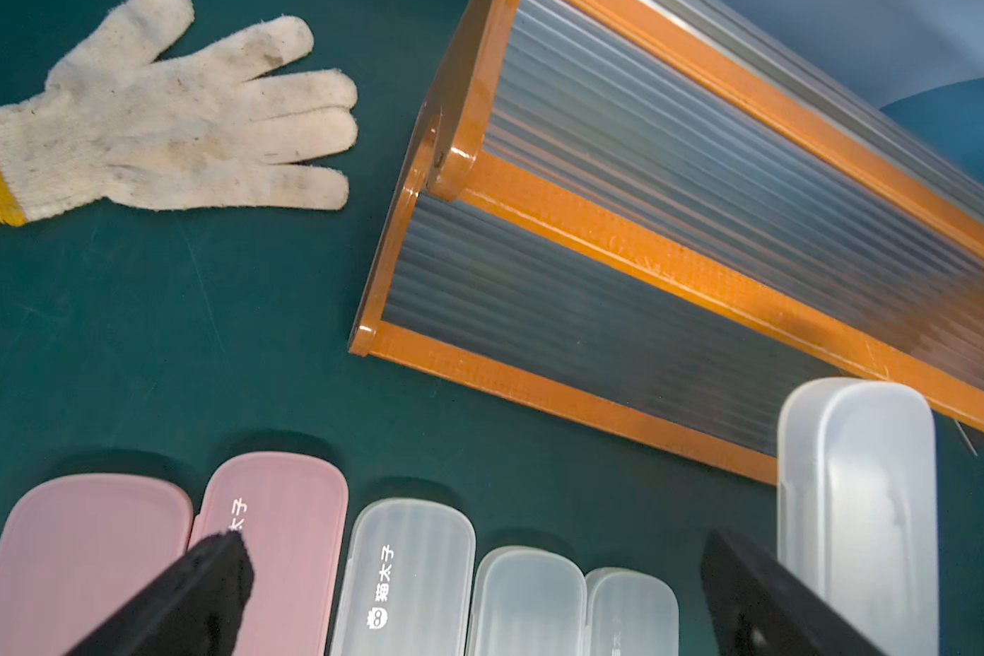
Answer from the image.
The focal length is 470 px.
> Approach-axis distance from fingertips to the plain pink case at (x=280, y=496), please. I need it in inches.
4.5 inches along the approach axis.
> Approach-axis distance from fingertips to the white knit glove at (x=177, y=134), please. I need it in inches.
8.9 inches along the approach axis.
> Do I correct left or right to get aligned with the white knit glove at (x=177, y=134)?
From what I can see, left.
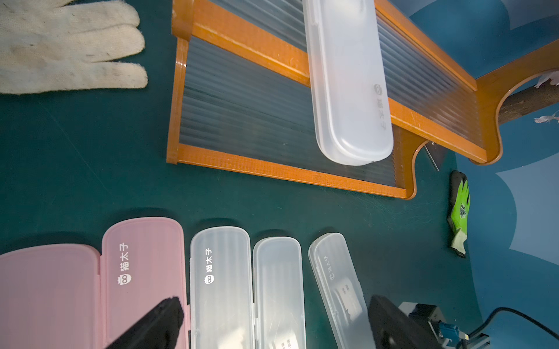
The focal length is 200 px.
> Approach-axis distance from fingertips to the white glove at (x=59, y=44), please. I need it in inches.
7.0 inches along the approach axis.
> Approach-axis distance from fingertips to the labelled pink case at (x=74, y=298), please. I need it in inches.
2.2 inches along the approach axis.
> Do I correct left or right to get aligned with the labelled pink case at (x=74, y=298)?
From what I can see, left.
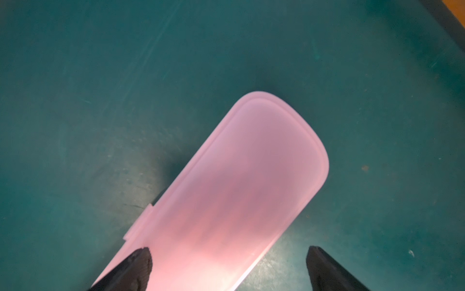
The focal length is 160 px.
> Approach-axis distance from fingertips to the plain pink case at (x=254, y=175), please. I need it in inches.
1.2 inches along the approach axis.
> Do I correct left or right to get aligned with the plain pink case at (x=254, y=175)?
From what I can see, right.
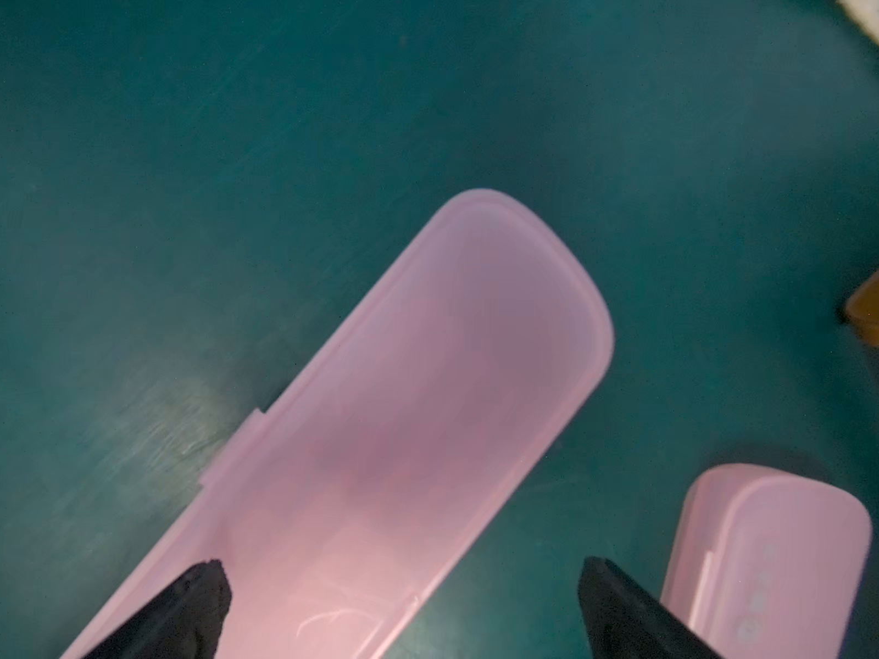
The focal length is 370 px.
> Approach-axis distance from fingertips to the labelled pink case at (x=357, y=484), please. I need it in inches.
1.2 inches along the approach axis.
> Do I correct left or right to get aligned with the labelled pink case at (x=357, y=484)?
From what I can see, left.
